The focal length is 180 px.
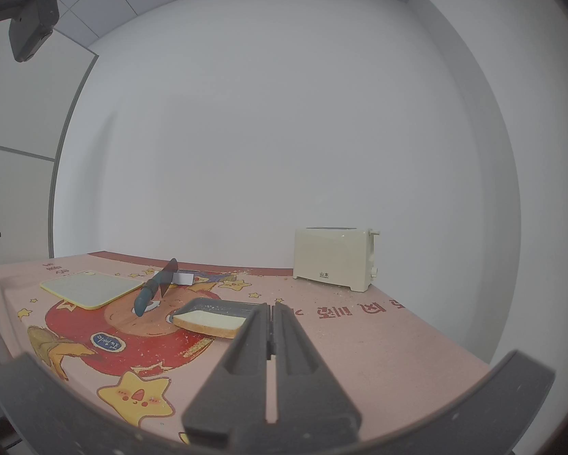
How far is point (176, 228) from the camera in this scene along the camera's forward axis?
0.661 metres

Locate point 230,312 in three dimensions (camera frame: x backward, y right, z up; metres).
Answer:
(-0.303, -0.096, -0.160)

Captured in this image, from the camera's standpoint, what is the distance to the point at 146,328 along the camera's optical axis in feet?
0.706

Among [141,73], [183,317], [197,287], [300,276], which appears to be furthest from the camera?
[141,73]

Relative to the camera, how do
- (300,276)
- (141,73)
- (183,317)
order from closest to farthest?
(183,317) → (300,276) → (141,73)

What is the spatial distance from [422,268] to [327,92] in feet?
2.918

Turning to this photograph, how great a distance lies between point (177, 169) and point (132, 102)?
590mm

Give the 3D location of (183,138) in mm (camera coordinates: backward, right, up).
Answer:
(-650, -439, 388)

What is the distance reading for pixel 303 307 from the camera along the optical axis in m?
0.352

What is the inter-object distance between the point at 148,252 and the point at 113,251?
24.4 centimetres

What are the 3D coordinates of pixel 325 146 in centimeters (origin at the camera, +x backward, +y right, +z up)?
(-66.0, 16.9, 32.4)

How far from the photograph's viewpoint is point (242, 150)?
0.656 metres

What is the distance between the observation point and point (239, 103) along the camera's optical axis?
0.649 meters

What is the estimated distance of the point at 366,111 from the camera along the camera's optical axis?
2.154 feet

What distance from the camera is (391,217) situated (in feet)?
2.190

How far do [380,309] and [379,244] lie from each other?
40.3 centimetres

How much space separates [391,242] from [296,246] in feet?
1.370

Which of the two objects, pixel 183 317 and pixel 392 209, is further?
pixel 392 209

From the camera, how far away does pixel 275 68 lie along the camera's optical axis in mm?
644

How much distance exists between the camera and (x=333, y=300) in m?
0.384

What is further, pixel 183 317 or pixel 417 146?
pixel 417 146

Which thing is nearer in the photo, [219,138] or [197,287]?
[197,287]

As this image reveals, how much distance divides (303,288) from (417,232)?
22.76 inches
